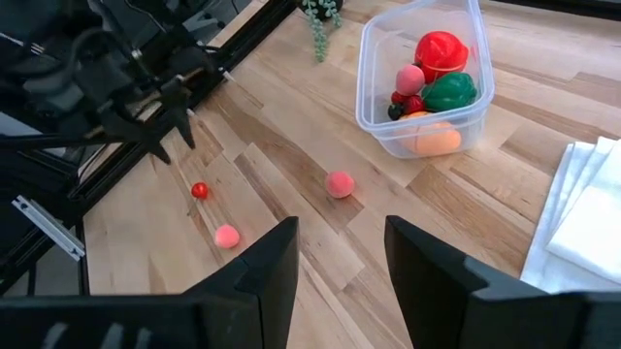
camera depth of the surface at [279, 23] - 66.9 centimetres
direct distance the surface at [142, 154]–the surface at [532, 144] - 66.9 centimetres
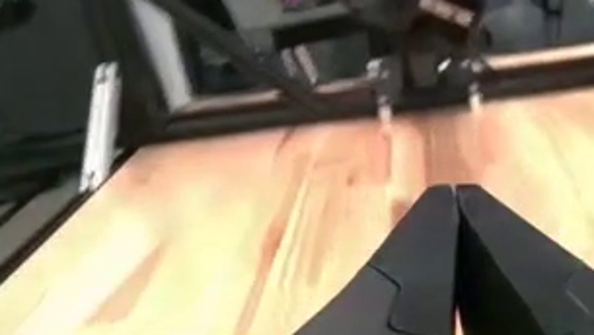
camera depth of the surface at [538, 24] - 360.2 centimetres
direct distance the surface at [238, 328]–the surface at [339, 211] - 15.8 centimetres
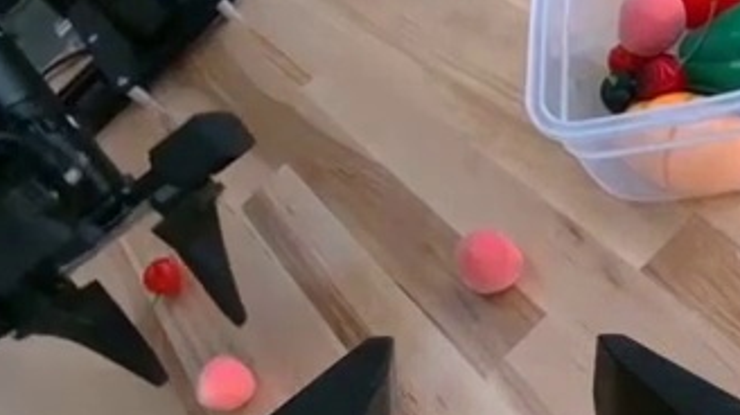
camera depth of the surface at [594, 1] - 41.5 centimetres
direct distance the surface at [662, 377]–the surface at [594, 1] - 37.0 centimetres
